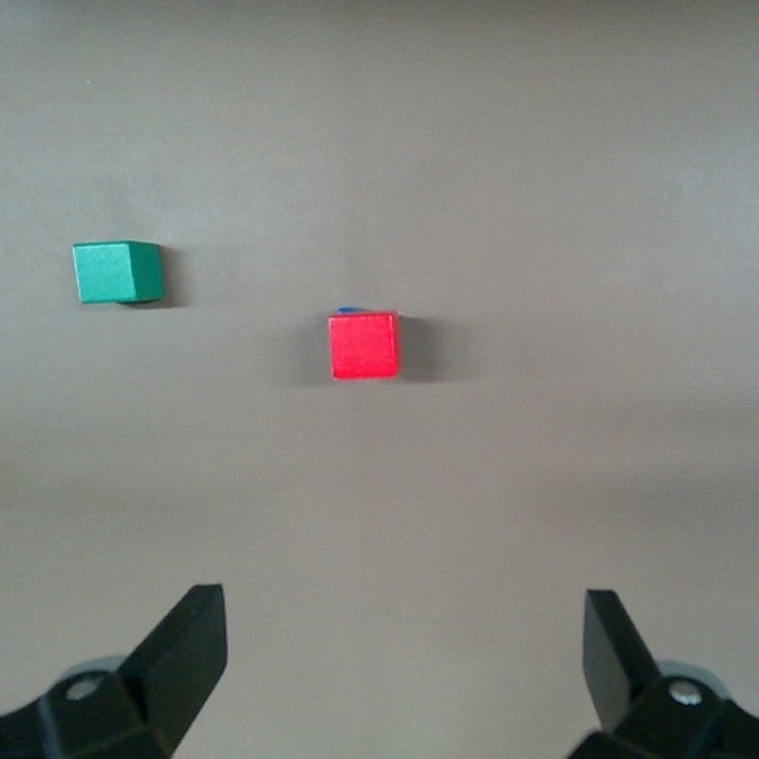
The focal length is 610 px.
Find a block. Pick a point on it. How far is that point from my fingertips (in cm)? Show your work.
Where the fingertips would meet: pixel (411, 604), depth ~ 16.4 cm
Block: pixel (116, 272), depth ~ 49.6 cm
Forward = object depth - fingertip depth = 49.6 - 16.4 = 33.2 cm
Right of the fingertips ~ -26.3 cm
Down from the fingertips ~ -14.9 cm
Distance = sqrt(forward**2 + right**2 + down**2) = sqrt(33.2**2 + (-26.3)**2 + (-14.9)**2) = 44.9 cm
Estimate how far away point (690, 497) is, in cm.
57.7
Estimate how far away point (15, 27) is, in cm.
51.8
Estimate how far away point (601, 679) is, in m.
0.13
